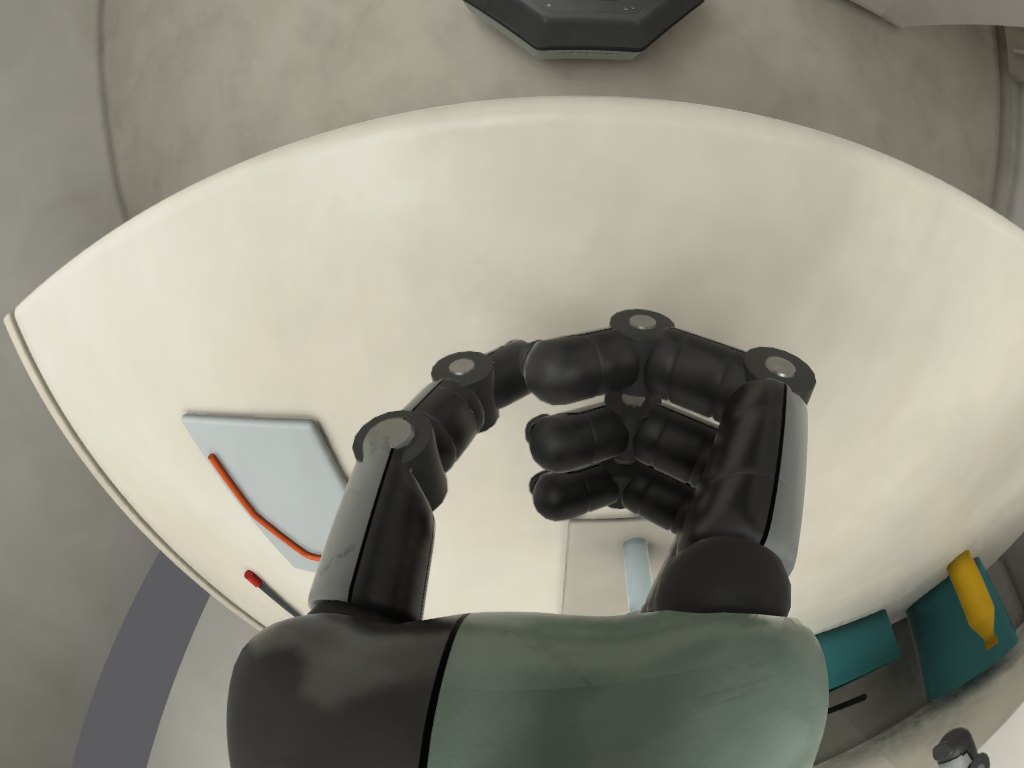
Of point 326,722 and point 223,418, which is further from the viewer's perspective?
point 223,418

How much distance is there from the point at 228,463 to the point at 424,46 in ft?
3.425

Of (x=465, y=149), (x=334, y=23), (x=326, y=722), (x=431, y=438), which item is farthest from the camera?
(x=334, y=23)

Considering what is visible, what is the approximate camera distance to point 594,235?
0.143 metres

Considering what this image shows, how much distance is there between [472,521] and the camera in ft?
0.857

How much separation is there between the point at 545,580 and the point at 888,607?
0.918 metres

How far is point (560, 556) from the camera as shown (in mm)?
283

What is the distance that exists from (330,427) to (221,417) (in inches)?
3.68

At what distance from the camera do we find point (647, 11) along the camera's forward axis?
1.542 feet

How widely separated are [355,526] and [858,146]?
0.768ft

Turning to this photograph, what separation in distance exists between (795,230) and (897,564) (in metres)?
0.604

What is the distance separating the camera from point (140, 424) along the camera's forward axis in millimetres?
250

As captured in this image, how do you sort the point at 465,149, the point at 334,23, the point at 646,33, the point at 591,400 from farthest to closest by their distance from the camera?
the point at 334,23, the point at 646,33, the point at 591,400, the point at 465,149

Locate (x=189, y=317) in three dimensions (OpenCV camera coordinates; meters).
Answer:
(-0.196, -0.040, 0.177)

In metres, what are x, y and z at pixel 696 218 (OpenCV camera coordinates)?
(0.073, -0.066, 0.133)

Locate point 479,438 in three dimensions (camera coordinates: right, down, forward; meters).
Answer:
(-0.018, 0.030, 0.212)

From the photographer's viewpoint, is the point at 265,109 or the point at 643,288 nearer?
the point at 643,288

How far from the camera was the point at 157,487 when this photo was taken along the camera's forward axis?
12.60 inches

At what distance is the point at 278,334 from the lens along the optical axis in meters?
0.181

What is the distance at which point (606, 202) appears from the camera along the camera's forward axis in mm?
134

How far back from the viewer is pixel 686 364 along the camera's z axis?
7.7cm

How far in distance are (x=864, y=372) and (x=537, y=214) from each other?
0.683ft

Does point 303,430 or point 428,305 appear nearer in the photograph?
point 428,305
